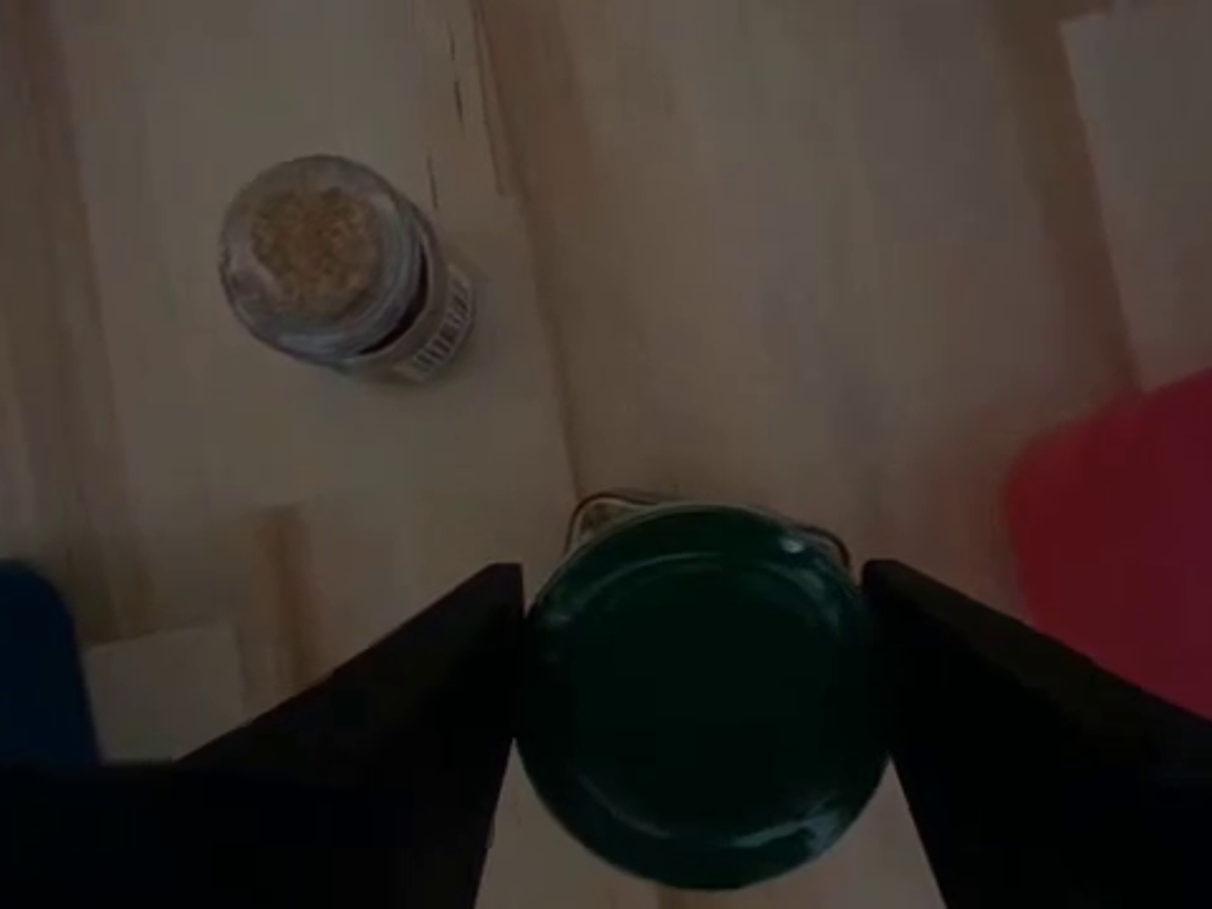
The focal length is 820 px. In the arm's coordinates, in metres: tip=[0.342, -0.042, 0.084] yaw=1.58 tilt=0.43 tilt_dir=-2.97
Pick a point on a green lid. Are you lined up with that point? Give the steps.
Green lid: at (690, 720)
Spot straight below the gripper: (697, 604)
Error right in the picture ≈ -0.001 m
Error up in the picture ≈ -0.010 m
Picture right, in the arm's axes = (cos(yaw), sin(yaw)) = (cos(1.58), sin(1.58)) = (-0.009, 1.000)
Picture up, in the arm's axes = (-sin(yaw), cos(yaw)) = (-1.000, -0.009)
Move = error right × picture right + error up × picture up = -0.001 × (-0.009, 1.000) + (-0.010) × (-1.000, -0.009) = (0.010, -0.001) m
New position = tip + move = (0.342, -0.042) + (0.010, -0.001) = (0.352, -0.043) m
Length of the move = √(0.010² + (-0.001)²) = 0.010 m
Lined up (within 0.02 m)? 0.010 < 0.02, so yes
